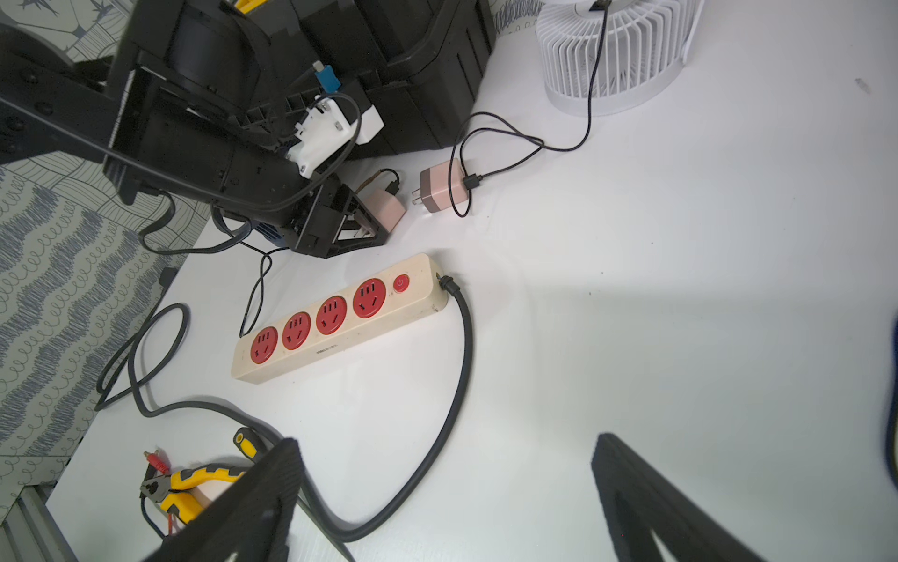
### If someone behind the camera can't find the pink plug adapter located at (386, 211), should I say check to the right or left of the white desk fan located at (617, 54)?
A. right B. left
B

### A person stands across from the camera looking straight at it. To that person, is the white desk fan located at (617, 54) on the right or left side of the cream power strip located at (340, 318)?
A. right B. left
B

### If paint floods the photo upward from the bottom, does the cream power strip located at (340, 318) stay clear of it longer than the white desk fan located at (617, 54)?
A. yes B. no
B

